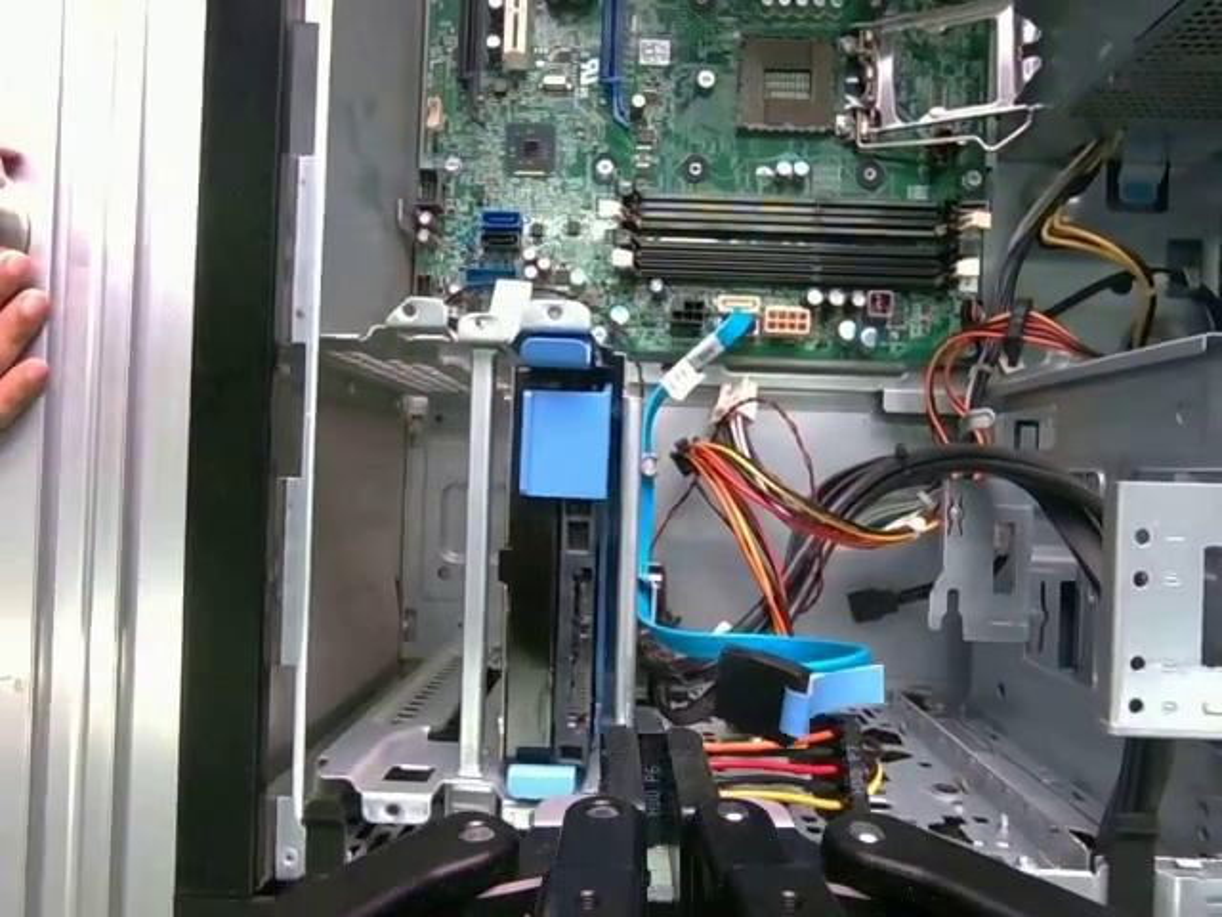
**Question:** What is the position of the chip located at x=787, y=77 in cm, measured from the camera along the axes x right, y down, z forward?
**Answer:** (7.6, -16.9, 32.4)

